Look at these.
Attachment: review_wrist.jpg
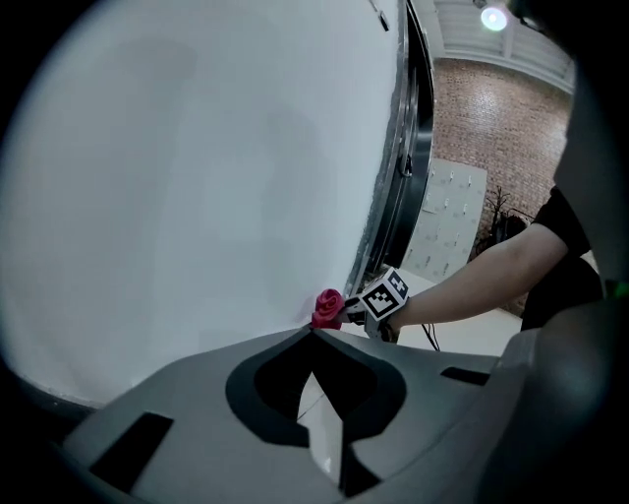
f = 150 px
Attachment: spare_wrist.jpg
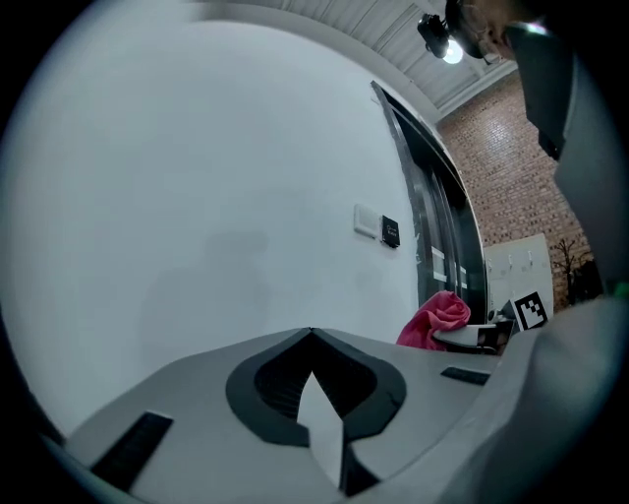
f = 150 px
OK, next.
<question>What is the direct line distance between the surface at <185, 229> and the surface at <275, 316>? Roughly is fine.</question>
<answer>225 mm</answer>
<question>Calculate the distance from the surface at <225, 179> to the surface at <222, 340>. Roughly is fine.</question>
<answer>301 mm</answer>
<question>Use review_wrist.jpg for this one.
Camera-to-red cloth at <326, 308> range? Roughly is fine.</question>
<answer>344 mm</answer>
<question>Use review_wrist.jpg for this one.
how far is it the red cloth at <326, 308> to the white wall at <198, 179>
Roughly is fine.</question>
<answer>346 mm</answer>
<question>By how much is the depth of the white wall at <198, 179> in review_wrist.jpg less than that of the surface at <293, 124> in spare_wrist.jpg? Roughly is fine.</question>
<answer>252 mm</answer>
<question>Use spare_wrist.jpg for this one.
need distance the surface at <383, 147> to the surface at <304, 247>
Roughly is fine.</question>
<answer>665 mm</answer>
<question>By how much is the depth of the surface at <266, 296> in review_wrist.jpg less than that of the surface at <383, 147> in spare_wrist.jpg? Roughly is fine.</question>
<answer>339 mm</answer>
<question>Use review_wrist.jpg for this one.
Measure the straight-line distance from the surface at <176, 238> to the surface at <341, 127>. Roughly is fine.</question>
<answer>333 mm</answer>
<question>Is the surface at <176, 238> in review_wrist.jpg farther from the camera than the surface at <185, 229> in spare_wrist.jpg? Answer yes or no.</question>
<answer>no</answer>
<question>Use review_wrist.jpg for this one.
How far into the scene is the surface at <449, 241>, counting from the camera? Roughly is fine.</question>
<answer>1499 mm</answer>
